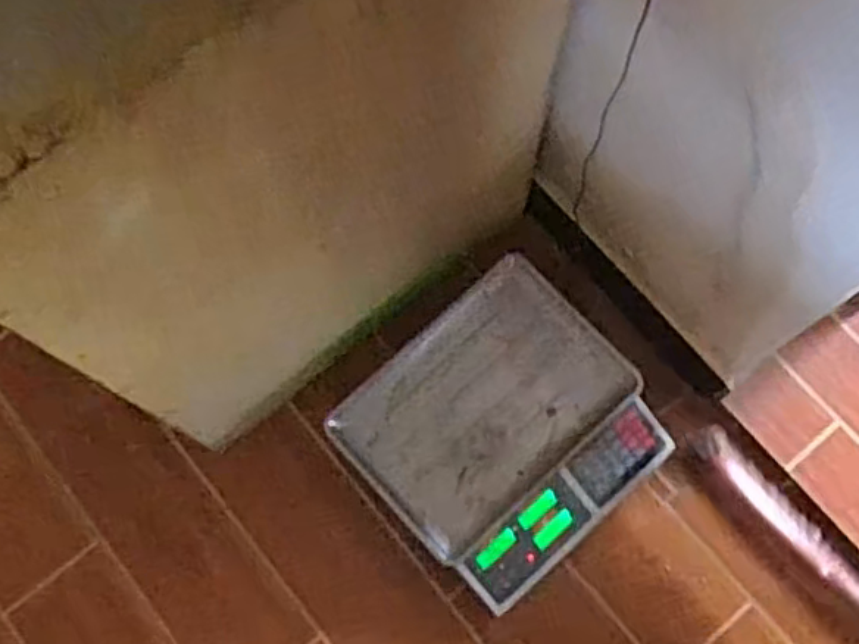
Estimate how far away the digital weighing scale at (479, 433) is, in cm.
113.8
